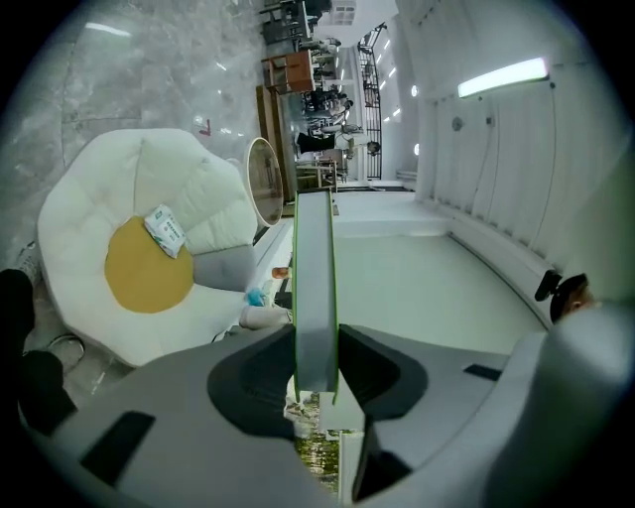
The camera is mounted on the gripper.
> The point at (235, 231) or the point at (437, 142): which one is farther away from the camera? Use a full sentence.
Seen from the camera, of the point at (235, 231) and the point at (437, 142) the further one is the point at (437, 142).
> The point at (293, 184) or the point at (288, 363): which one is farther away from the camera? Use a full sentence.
Seen from the camera, of the point at (293, 184) and the point at (288, 363) the further one is the point at (293, 184).
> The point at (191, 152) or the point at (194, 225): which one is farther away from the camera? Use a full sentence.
Seen from the camera, of the point at (191, 152) and the point at (194, 225) the further one is the point at (194, 225).
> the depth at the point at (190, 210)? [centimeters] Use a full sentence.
The point at (190, 210) has a depth from the camera of 51.1 centimetres.
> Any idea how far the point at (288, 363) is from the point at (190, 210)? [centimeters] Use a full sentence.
The straight-line distance between the point at (288, 363) and the point at (190, 210) is 71.9 centimetres.
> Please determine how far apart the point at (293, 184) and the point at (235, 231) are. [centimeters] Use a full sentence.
A string stretched from the point at (293, 184) to the point at (235, 231) would measure 220.8 centimetres.
